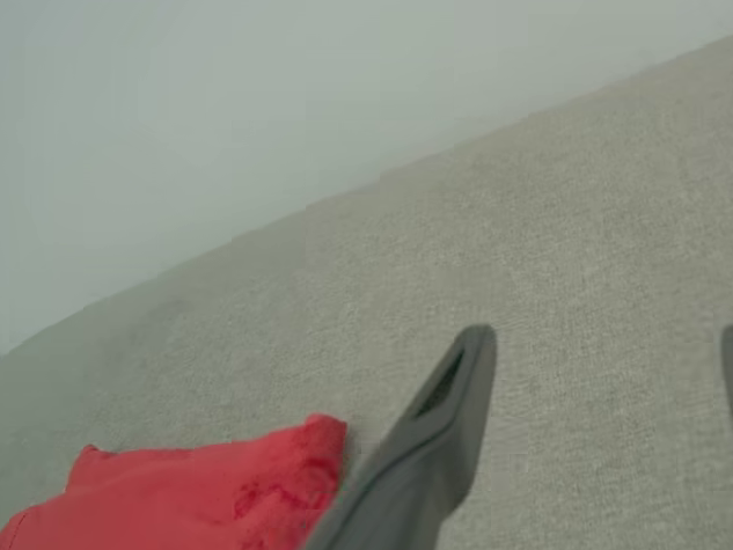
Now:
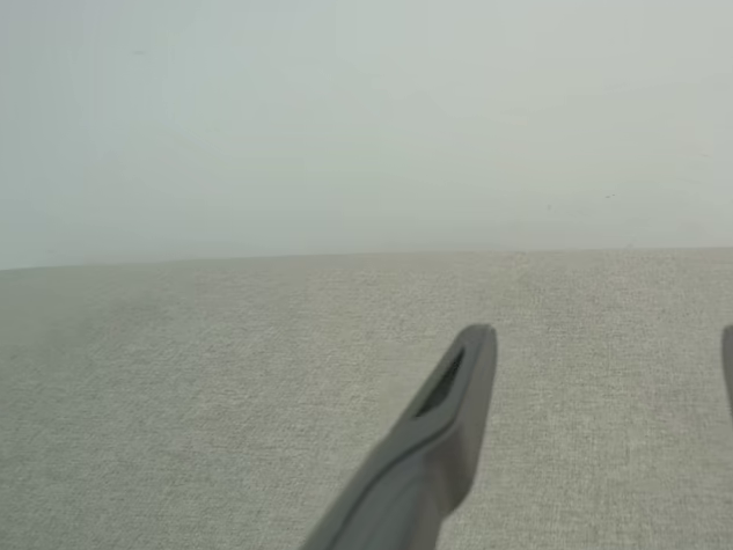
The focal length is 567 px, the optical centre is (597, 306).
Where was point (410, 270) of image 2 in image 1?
[378, 192]
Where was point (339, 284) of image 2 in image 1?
[321, 226]
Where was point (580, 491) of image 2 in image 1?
[548, 325]
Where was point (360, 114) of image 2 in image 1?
[290, 62]
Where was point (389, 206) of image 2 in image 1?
[356, 143]
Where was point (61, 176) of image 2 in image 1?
[75, 223]
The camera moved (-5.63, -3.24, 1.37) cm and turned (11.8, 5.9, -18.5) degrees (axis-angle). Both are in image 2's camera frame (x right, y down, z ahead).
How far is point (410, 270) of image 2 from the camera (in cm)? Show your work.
Match in image 1: (378, 192)
Lens distortion: small
Without the rotation = (378, 192) rotated by (-11.8, -5.9, 18.5) degrees = (347, 233)
Shift in x = 347 - 410 = -63 px
Pixels from centre = 347 - 597 = -250 px
Depth = (focal length * move right - pixels from centre * move ahead) / shift = (567 * (-5.63) - (-250) * 1.37) / (-63) = (-3192.21 - (-342.5)) / (-63) = -2849.71 / (-63) = 45.2 cm
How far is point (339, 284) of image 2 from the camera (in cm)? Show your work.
Match in image 1: (321, 226)
Lens distortion: small
Without the rotation = (321, 226) rotated by (-11.8, -5.9, 18.5) degrees = (276, 245)
Shift in x = 276 - 339 = -63 px
Pixels from centre = 276 - 597 = -321 px
Depth = (focal length * move right - pixels from centre * move ahead) / shift = (567 * (-5.63) - (-321) * 1.37) / (-63) = (-3192.21 - (-439.77)) / (-63) = -2752.44 / (-63) = 43.7 cm
